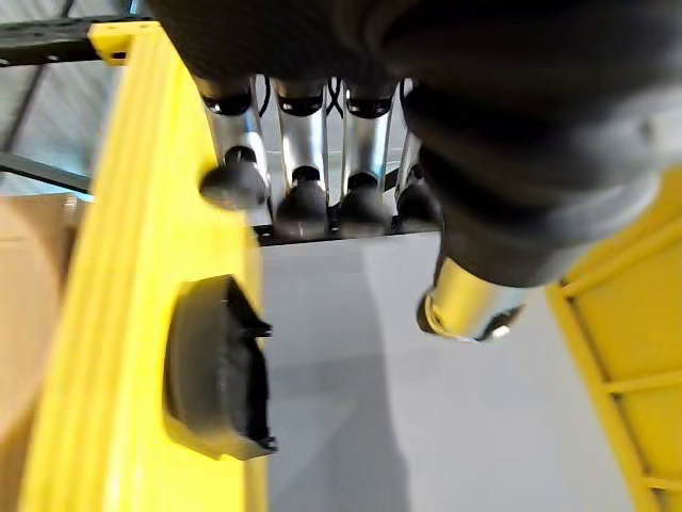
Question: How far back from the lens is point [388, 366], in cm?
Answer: approx. 84.3 centimeters

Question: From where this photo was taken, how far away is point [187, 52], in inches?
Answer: approx. 3.3 inches

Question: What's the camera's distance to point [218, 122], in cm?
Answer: approx. 11.9 centimeters

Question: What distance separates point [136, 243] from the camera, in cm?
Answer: approx. 20.3 centimeters

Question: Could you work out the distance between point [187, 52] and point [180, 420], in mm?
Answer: approx. 217 millimeters

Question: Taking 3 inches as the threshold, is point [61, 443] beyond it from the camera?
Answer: yes

